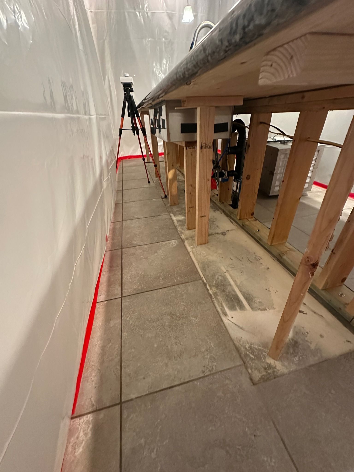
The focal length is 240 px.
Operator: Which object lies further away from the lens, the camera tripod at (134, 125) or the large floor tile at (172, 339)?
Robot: The camera tripod.
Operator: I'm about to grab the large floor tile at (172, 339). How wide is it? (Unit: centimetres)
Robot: About 46.2cm.
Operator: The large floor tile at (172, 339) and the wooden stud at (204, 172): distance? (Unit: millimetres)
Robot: About 882mm.
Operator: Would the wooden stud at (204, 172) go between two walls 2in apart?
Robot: No.
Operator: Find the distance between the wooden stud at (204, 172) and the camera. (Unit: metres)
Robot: About 1.377m.
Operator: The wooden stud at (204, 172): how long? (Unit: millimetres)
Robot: About 764mm.
